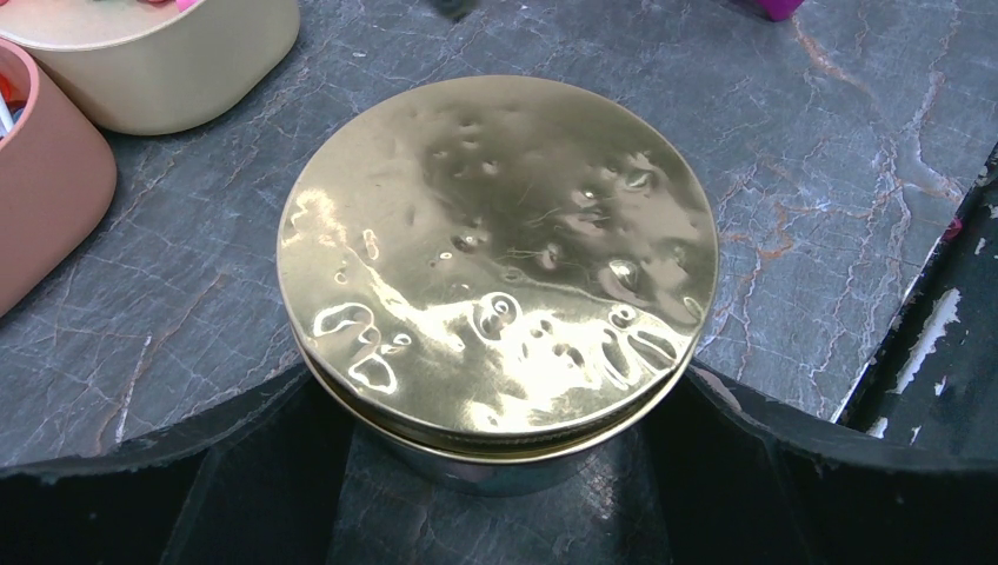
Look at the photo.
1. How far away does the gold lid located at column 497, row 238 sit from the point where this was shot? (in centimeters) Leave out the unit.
9
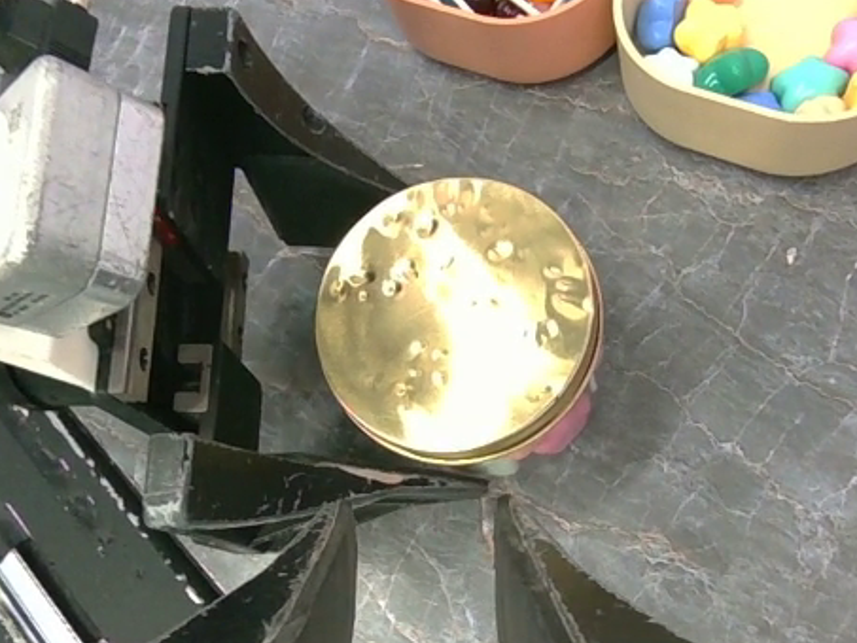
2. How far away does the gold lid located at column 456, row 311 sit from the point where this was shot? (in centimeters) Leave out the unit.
23
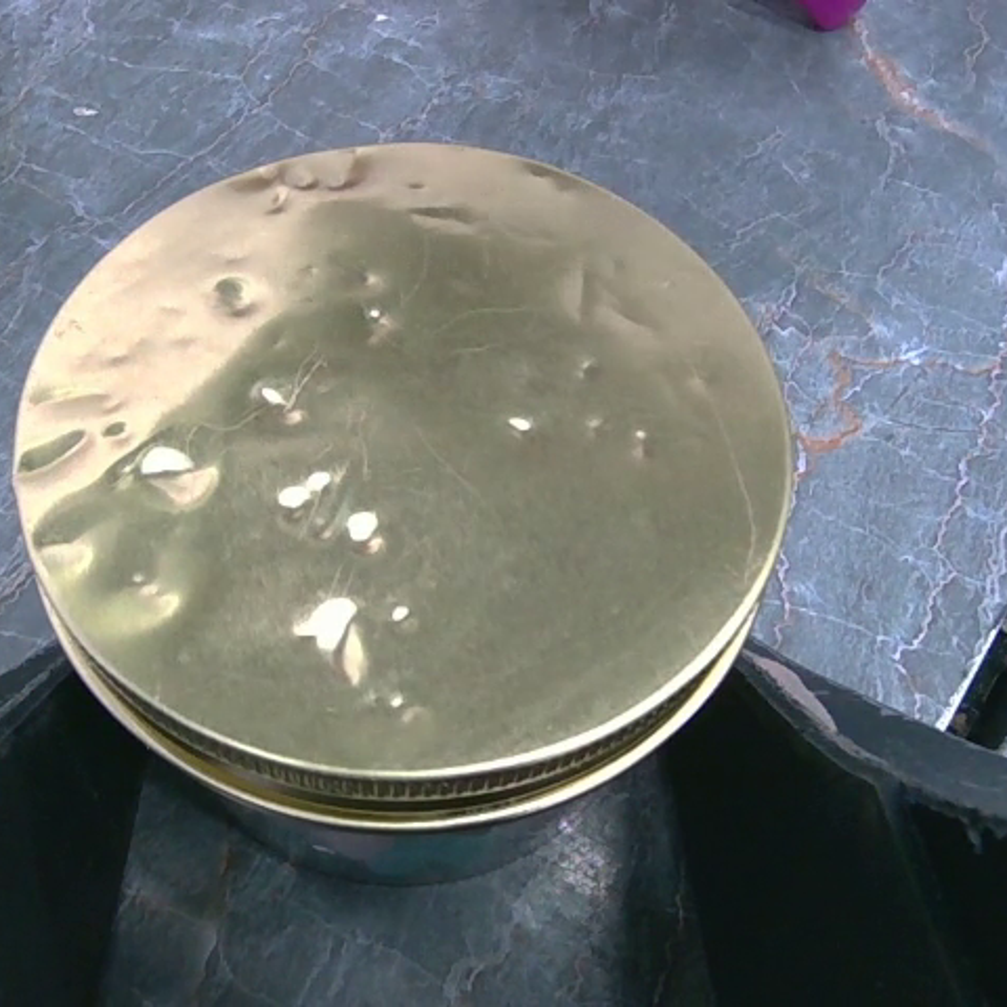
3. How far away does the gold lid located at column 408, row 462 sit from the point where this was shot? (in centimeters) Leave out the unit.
9
